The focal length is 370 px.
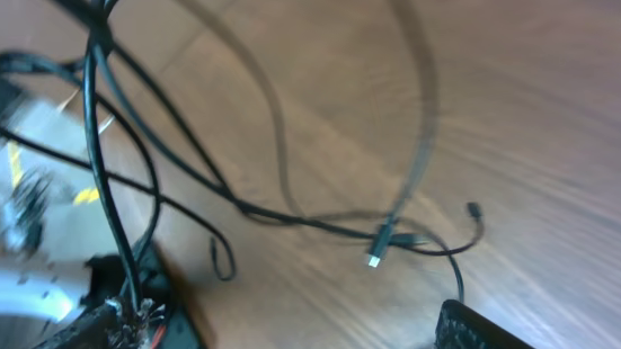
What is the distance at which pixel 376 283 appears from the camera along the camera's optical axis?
469 millimetres

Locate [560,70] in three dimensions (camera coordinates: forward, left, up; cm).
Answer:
(50.8, -33.6, 14.0)

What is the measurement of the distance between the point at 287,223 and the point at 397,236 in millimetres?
167

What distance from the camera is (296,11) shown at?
0.80 metres

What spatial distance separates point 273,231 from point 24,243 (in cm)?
253.0

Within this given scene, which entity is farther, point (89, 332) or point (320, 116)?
point (320, 116)

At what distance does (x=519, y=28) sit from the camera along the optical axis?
563mm

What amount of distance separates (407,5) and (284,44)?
0.25 metres

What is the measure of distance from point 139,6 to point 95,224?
1657 millimetres

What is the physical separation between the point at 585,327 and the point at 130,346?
44.3cm

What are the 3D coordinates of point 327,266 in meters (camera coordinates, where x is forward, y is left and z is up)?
(0.505, -0.023, -0.127)

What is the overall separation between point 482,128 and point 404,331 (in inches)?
11.37

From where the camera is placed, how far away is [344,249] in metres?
0.51

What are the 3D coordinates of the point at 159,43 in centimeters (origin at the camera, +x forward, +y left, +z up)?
(88.4, 37.1, 32.2)

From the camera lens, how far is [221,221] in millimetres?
614

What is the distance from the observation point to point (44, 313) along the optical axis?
401 mm

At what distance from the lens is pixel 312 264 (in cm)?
51.5

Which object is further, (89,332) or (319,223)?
(319,223)

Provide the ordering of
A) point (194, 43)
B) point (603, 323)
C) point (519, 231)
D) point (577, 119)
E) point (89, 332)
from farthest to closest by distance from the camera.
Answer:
point (194, 43), point (577, 119), point (519, 231), point (603, 323), point (89, 332)

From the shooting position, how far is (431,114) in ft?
1.81

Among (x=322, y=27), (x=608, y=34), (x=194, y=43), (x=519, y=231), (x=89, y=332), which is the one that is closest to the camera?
(x=89, y=332)

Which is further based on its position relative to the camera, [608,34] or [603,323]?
[608,34]

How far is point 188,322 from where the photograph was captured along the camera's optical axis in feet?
1.74
